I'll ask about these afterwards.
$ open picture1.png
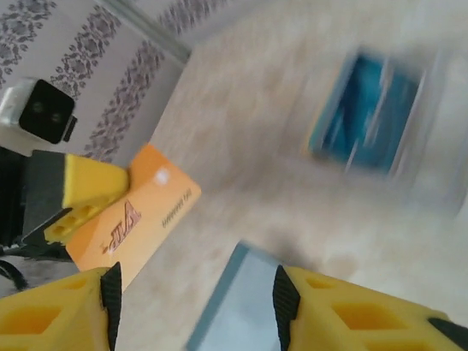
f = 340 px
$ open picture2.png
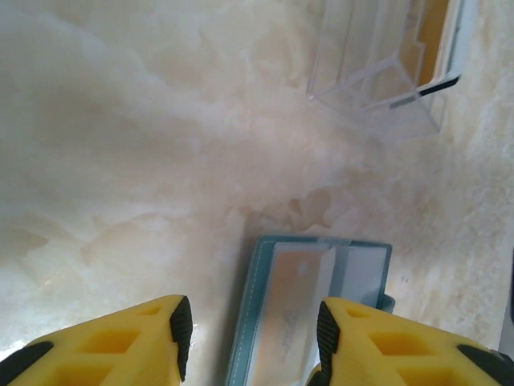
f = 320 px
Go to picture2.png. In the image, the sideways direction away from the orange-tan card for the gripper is left.
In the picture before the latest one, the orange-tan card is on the left.
